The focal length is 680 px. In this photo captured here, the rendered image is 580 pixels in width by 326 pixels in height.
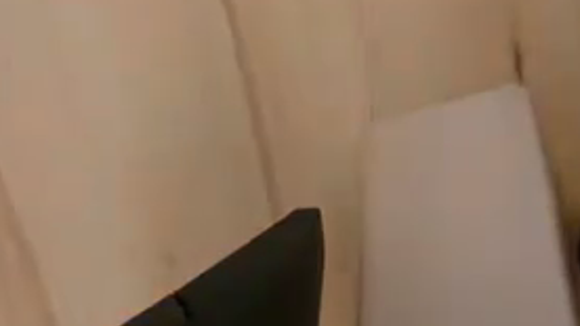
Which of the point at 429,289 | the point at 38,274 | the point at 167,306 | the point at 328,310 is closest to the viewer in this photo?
the point at 167,306

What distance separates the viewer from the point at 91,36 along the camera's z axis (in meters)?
0.134

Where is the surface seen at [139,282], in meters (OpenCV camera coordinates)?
(-0.027, 0.022, 0.133)

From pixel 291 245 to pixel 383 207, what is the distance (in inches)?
0.79

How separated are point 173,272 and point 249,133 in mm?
30

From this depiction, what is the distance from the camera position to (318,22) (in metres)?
0.115

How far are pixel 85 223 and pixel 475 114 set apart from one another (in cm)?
7.8

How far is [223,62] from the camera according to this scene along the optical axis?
0.123 m

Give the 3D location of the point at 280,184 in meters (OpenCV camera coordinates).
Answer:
(-0.001, 0.004, 0.120)

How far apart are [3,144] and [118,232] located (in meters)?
0.031

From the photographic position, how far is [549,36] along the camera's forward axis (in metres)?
0.100

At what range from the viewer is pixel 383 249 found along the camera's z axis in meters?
0.103

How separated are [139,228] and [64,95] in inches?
1.17

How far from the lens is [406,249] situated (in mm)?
102

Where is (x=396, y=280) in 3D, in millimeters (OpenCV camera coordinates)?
(16, 17, 101)

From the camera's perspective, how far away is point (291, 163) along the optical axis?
11.9 cm

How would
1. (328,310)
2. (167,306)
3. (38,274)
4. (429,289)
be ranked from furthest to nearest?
(38,274)
(328,310)
(429,289)
(167,306)

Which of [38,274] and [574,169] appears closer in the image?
[574,169]

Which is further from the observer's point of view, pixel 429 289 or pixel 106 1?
pixel 106 1

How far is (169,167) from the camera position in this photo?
0.423 ft

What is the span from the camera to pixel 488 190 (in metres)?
0.098

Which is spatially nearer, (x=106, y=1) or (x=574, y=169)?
(x=574, y=169)

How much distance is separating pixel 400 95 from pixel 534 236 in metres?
0.032
